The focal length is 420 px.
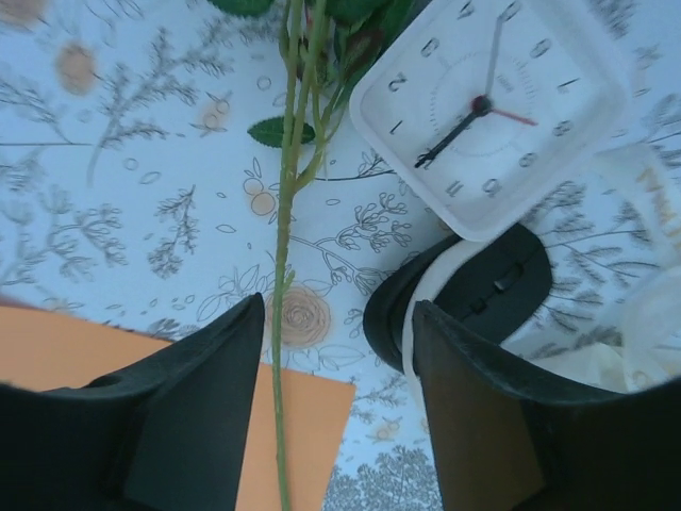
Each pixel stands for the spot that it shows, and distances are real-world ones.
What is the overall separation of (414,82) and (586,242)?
125mm

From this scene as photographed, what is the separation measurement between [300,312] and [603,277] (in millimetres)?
161

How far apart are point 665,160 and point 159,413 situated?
0.235 metres

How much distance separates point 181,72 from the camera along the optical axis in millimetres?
195

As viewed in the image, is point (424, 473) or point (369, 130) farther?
point (424, 473)

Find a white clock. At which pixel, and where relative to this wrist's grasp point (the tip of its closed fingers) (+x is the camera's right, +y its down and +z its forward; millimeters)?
[496,106], offset (62, -76, 13)

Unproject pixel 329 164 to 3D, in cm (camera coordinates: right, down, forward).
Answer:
(-0.7, -4.4, 20.5)

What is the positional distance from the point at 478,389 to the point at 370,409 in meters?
0.184

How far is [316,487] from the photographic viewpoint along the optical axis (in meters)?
0.271

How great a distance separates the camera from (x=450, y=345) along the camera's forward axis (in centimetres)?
9.9

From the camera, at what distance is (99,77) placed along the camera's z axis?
0.648ft

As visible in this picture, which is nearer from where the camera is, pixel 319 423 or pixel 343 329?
pixel 343 329

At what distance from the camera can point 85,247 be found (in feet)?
0.740

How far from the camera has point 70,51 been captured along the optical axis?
195 millimetres

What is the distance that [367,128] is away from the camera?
6.34 inches

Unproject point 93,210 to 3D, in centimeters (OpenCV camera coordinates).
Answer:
(-13.1, -2.3, 21.9)

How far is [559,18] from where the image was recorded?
14.9 cm
